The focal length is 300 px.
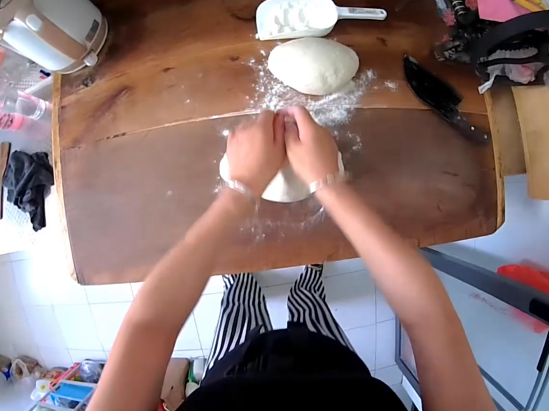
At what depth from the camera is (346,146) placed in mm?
511

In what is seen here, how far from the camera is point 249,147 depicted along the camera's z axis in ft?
1.22

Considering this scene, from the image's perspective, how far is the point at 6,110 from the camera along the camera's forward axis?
1.439ft

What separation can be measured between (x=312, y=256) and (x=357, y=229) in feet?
0.64

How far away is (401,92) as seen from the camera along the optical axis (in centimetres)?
50.8

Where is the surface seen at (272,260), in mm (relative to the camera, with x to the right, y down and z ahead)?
(-3, 98, 519)

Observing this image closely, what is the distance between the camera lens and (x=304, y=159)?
36.4cm

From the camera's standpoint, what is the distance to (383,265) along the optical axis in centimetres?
32.0

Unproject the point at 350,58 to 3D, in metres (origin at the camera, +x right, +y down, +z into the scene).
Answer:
(0.135, -0.253, 0.452)

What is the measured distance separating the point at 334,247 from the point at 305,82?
0.968 ft

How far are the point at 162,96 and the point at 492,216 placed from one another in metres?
0.73

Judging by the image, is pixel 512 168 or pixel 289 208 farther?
pixel 512 168

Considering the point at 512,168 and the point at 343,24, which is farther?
the point at 512,168

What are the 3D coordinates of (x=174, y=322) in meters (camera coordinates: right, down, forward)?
(-0.114, 0.136, 0.306)

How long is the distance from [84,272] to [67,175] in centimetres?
20.3

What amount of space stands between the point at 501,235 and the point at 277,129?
40.85 inches

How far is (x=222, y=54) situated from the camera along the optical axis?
0.49 meters

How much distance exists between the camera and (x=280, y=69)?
1.549ft

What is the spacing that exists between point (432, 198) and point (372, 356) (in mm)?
1168

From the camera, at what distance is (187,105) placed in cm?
49.1
